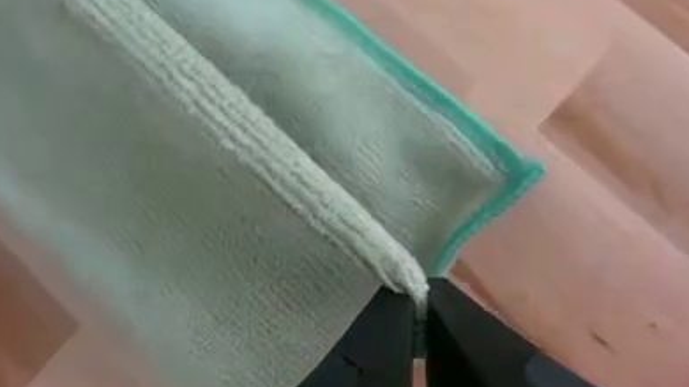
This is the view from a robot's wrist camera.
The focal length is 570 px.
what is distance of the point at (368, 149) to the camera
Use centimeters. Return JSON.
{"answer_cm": 16.2}
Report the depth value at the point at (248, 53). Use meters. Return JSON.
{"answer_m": 0.169}
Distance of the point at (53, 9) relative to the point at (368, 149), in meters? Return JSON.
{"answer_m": 0.102}
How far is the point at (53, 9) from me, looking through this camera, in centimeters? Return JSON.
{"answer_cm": 17.2}
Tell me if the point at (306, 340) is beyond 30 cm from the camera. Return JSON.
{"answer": false}
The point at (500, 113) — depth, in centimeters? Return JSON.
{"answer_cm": 16.3}
